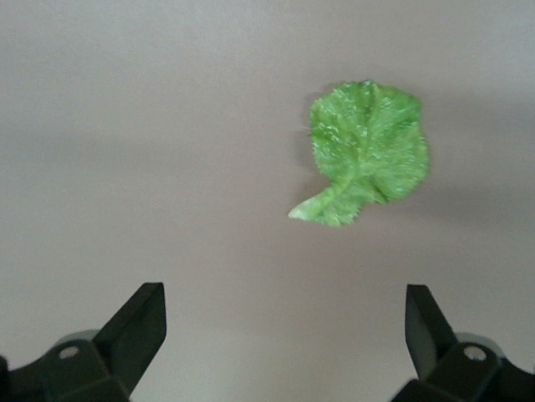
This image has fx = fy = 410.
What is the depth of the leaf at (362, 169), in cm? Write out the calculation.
Physical span ≈ 14.1 cm
Opposite edges: (352, 220), (380, 85)
Span in the image = sqrt((380 - 352)^2 + (220 - 85)^2) = 138 px
Depth = focal length * physical span / span in the image = 410 * 14.1 / 138 = 41.9 cm
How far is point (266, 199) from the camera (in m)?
0.436
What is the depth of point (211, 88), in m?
0.410
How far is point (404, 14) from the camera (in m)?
0.384
